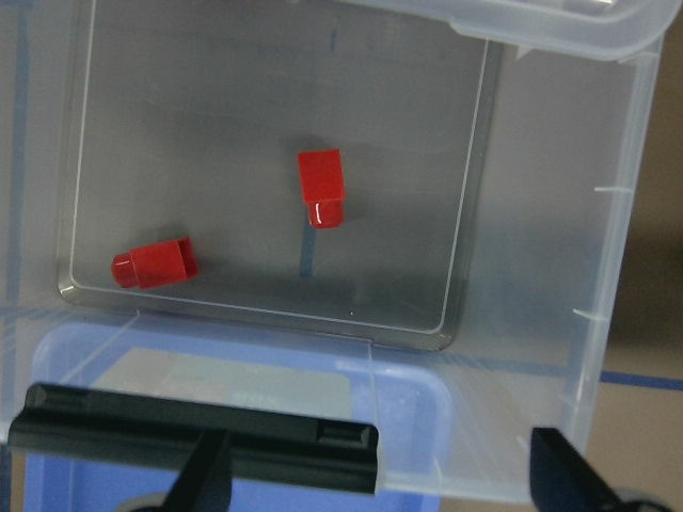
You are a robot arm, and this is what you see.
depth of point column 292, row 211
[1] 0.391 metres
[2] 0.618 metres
1
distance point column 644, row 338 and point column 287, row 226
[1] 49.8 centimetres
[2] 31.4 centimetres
2
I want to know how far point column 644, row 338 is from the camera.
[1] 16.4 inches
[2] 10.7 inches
1
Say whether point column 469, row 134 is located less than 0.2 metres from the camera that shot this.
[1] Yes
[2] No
2
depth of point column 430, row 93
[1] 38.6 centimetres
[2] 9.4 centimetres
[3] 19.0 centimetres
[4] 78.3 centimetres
1
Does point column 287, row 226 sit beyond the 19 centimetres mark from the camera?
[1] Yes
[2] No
1
